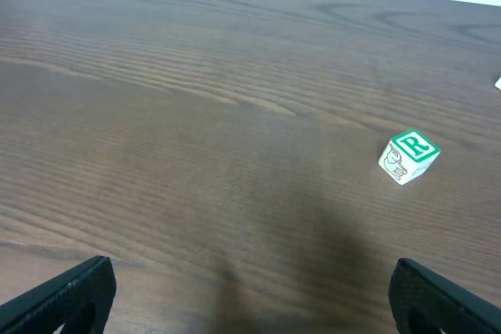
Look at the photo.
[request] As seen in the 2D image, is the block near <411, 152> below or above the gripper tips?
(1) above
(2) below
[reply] 1
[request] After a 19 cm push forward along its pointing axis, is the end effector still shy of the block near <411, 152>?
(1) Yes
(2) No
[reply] 2
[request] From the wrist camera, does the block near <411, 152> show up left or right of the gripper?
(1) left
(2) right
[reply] 2
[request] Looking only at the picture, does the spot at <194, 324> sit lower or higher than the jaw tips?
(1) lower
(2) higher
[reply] 1
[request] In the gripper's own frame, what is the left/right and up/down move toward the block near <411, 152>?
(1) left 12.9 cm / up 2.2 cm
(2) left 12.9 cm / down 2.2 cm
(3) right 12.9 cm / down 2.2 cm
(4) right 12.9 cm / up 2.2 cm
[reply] 3
